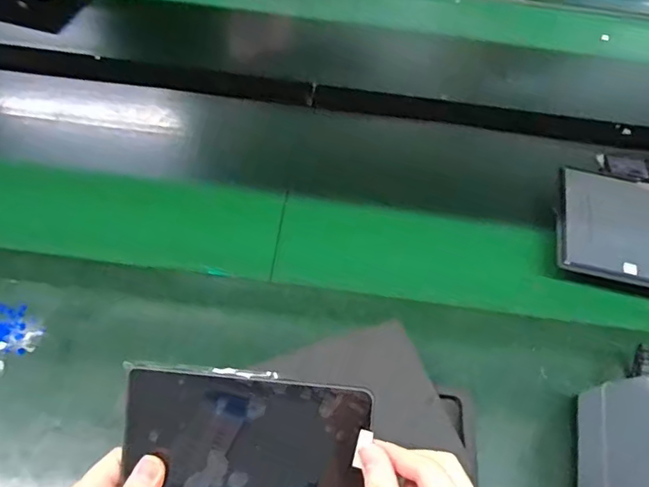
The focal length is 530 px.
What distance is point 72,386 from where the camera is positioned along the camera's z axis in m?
0.48

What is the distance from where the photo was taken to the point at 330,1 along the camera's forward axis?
1.13 meters

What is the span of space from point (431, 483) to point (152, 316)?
340 mm

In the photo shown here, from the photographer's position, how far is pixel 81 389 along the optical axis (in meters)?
0.48

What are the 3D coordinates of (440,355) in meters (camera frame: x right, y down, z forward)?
(0.117, 0.116, 0.520)

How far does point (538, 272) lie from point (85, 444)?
52.1cm

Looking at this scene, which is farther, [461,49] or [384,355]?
[461,49]

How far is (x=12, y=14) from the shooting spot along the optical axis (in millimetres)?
848

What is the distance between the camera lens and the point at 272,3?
113.0cm

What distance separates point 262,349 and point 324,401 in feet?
0.75

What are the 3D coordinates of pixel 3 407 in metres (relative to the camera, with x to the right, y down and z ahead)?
(-0.291, 0.150, 0.463)

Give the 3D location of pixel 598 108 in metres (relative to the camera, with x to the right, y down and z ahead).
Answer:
(0.534, -0.253, 1.064)

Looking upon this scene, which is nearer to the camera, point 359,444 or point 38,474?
point 359,444

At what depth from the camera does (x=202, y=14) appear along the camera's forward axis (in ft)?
3.55

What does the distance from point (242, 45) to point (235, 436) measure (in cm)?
100.0

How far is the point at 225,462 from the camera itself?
1.084 feet

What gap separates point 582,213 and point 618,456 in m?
0.30

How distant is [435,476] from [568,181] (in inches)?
18.80

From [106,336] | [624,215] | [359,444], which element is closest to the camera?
[359,444]

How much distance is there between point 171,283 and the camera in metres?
0.55

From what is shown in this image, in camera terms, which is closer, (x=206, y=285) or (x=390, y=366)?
(x=390, y=366)

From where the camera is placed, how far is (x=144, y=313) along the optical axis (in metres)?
0.53

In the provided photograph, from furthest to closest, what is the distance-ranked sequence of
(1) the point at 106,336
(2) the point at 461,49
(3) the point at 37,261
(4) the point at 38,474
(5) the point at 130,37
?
1. (2) the point at 461,49
2. (5) the point at 130,37
3. (3) the point at 37,261
4. (1) the point at 106,336
5. (4) the point at 38,474
